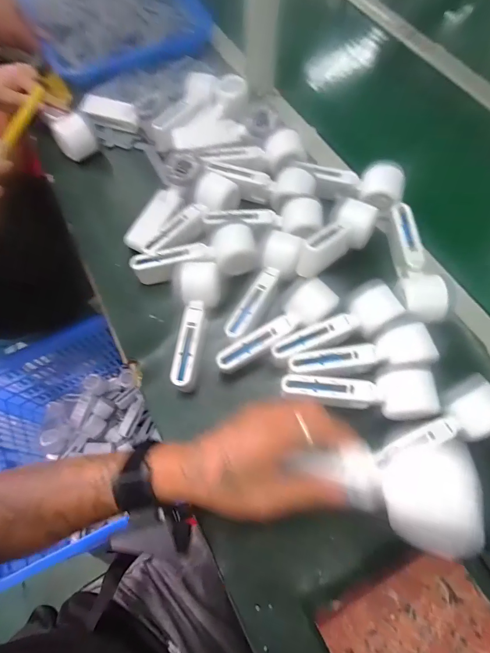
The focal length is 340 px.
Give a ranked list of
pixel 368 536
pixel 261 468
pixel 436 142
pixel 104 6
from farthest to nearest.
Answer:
1. pixel 436 142
2. pixel 104 6
3. pixel 368 536
4. pixel 261 468

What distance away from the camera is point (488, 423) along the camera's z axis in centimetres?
35.5

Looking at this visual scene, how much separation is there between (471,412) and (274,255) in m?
0.28

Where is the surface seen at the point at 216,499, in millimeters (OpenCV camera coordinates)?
(-23, 137, 258)

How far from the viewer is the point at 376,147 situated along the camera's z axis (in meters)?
0.87

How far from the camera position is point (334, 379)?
385 mm

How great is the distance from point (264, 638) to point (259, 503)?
7.02 inches

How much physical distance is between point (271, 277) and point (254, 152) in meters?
0.23

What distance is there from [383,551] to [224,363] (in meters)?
0.25

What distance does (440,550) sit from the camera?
22.1cm

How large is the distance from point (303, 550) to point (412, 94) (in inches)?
35.52

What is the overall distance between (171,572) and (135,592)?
2.04 inches

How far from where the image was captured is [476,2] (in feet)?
3.03

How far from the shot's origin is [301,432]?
0.26 metres

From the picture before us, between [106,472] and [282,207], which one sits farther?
[282,207]

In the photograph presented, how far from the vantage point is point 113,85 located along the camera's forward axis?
0.67 m

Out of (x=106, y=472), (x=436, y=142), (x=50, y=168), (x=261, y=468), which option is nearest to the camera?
(x=261, y=468)

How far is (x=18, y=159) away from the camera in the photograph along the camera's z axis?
50.6cm

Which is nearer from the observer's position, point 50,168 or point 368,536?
point 368,536

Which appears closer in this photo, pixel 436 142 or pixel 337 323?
pixel 337 323

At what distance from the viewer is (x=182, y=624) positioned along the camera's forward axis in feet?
1.31

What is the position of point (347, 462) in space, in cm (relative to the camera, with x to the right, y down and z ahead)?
(8.0, 10.8, 26.3)

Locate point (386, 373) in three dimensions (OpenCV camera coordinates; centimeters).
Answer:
(15.9, 5.5, 38.5)
